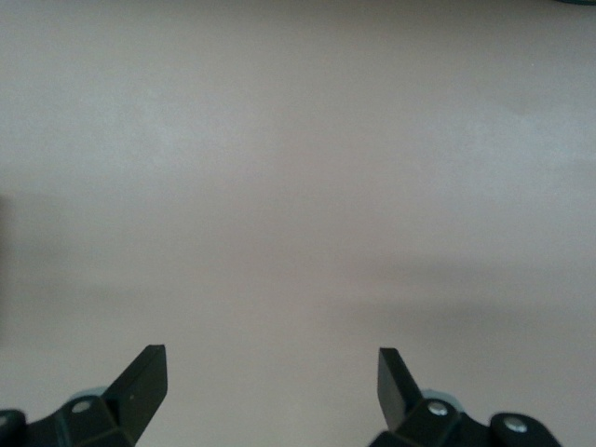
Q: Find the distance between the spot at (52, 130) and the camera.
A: About 54.2cm
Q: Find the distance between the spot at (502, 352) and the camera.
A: About 57.3cm
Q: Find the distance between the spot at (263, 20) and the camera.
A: About 52.3cm
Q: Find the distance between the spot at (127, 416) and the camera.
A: About 11.6cm
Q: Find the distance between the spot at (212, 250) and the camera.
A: About 55.9cm
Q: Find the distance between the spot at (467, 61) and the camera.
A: About 52.6cm
